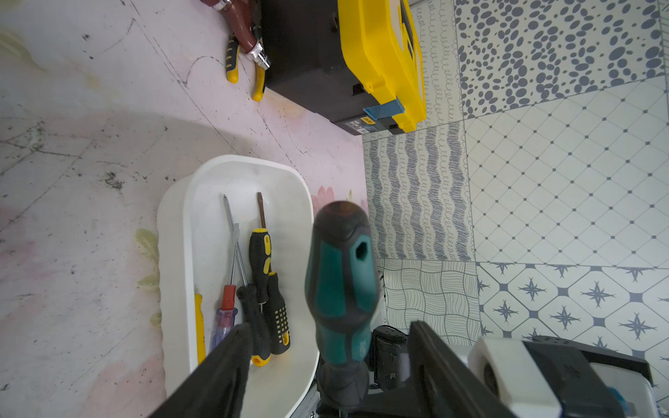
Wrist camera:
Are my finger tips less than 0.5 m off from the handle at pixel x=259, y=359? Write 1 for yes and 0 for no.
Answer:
1
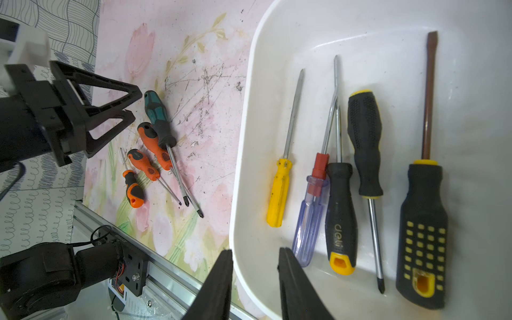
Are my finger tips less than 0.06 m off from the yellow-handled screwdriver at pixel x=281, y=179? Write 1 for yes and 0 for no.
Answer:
0
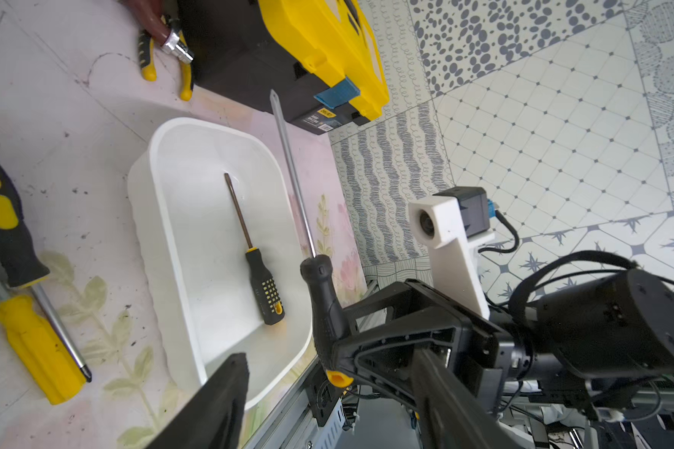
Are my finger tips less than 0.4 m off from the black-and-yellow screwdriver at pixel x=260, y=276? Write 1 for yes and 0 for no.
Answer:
1
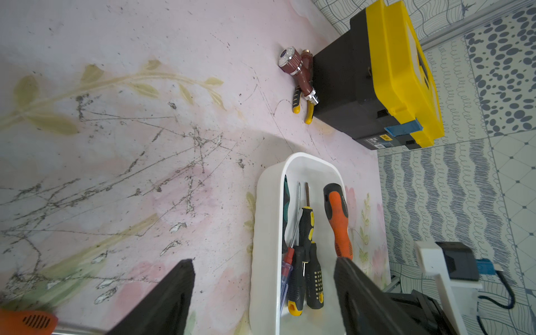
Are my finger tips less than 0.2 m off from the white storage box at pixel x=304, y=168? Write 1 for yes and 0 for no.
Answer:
0
